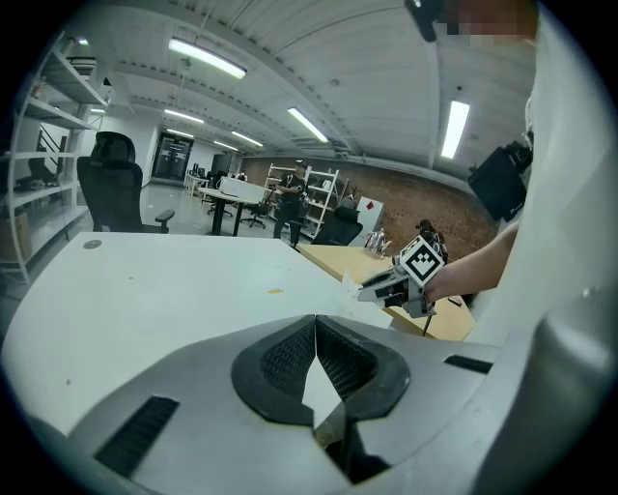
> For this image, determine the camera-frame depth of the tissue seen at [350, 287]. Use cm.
32.2 cm
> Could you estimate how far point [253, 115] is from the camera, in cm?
287.2 cm
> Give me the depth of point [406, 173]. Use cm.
299.3 cm
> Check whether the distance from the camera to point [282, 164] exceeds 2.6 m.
yes
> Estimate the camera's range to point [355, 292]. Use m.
0.318 m
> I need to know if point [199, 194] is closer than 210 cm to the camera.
no
